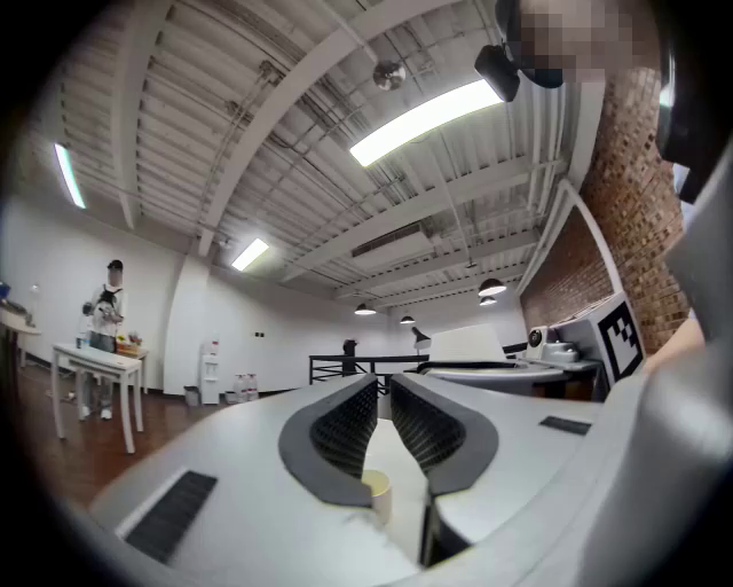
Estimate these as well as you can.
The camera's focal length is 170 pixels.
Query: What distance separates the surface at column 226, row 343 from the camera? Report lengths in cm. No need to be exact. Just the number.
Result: 248
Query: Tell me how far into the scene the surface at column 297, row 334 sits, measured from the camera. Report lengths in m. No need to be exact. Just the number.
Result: 3.81
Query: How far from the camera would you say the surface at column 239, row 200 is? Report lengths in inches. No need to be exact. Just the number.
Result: 70
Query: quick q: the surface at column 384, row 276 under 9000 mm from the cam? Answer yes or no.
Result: yes
